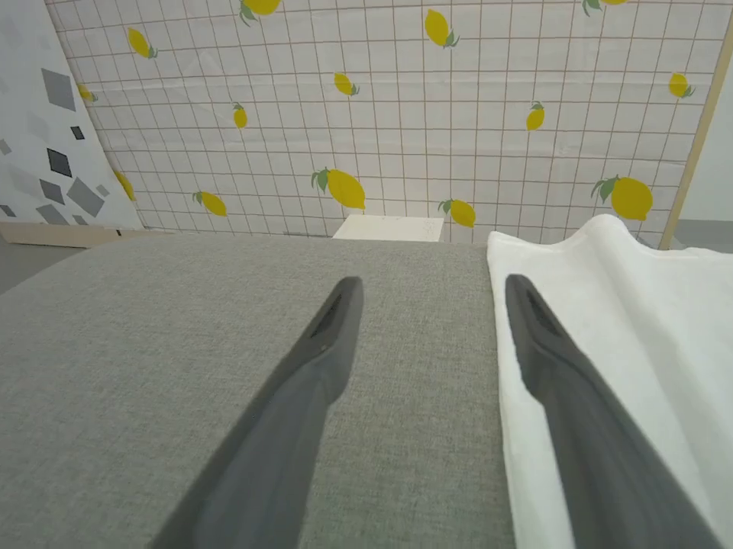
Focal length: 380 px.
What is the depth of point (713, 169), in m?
0.856
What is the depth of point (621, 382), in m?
0.176
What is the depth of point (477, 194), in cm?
79.4
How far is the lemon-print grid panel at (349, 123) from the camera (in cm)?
79.0
